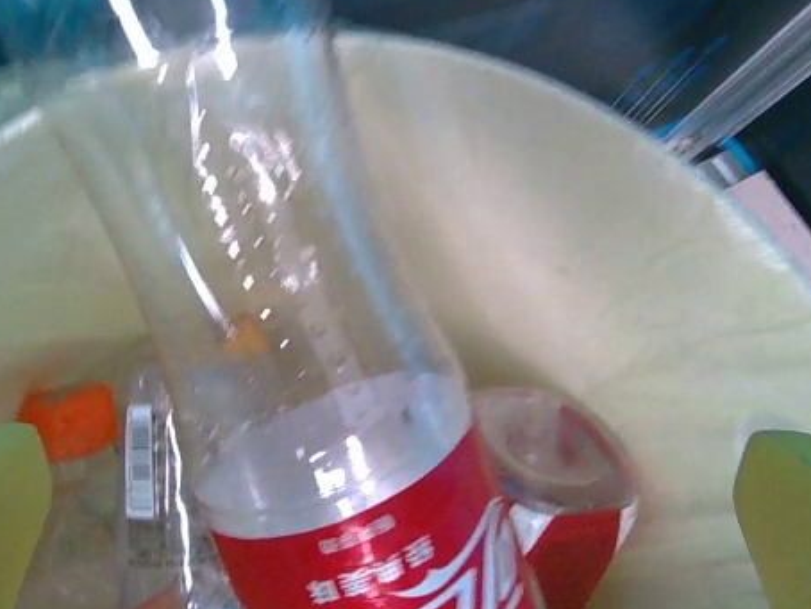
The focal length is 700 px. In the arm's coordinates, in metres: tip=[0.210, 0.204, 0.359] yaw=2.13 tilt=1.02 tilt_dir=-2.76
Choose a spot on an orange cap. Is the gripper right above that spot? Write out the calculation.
Orange cap: at (74, 417)
Where the gripper would land: (332, 498)
Gap right in the picture ≈ -0.064 m
Gap up in the picture ≈ 0.038 m
Picture right, in the arm's axes = (cos(yaw), sin(yaw)) = (cos(2.13), sin(2.13)) = (-0.531, 0.848)
Picture up, in the arm's axes = (-sin(yaw), cos(yaw)) = (-0.848, -0.531)
Move = gap right * picture right + gap up * picture up = -0.064 * (-0.531, 0.848) + 0.038 * (-0.848, -0.531) = (0.002, -0.074) m
Target = tip + move = (0.210, 0.204) + (0.002, -0.074) = (0.212, 0.130) m
Length of the move = sqrt(0.002^2 + (-0.074)^2) = 0.074 m
Lined up (within 0.02 m)? 0.074 >= 0.02, so no
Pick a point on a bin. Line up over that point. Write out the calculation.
Bin: at (631, 245)
Where the gripper would land: (332, 498)
Gap right in the picture ≈ 0.100 m
Gap up in the picture ≈ 0.084 m
Picture right, in the arm's axes = (cos(yaw), sin(yaw)) = (cos(2.13), sin(2.13)) = (-0.531, 0.848)
Picture up, in the arm's axes = (-sin(yaw), cos(yaw)) = (-0.848, -0.531)
Move = gap right * picture right + gap up * picture up = 0.100 * (-0.531, 0.848) + 0.084 * (-0.848, -0.531) = (-0.124, 0.040) m
Target = tip + move = (0.210, 0.204) + (-0.124, 0.040) = (0.086, 0.244) m
Length of the move = sqrt((-0.124)^2 + 0.040^2) = 0.130 m
Already lined up (within 0.02 m)? 0.130 >= 0.02, so no
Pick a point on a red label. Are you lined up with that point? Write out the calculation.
Red label: at (363, 561)
Where the gripper would land: (332, 498)
Gap right in the picture ≈ 0.007 m
Gap up in the picture ≈ -0.009 m
Picture right, in the arm's axes = (cos(yaw), sin(yaw)) = (cos(2.13), sin(2.13)) = (-0.531, 0.848)
Picture up, in the arm's axes = (-sin(yaw), cos(yaw)) = (-0.848, -0.531)
Move = gap right * picture right + gap up * picture up = 0.007 * (-0.531, 0.848) + (-0.009) * (-0.848, -0.531) = (0.004, 0.011) m
Target = tip + move = (0.210, 0.204) + (0.004, 0.011) = (0.214, 0.215) m
Length of the move = sqrt(0.004^2 + 0.011^2) = 0.012 m
Lined up (within 0.02 m)? 0.012 < 0.02, so yes
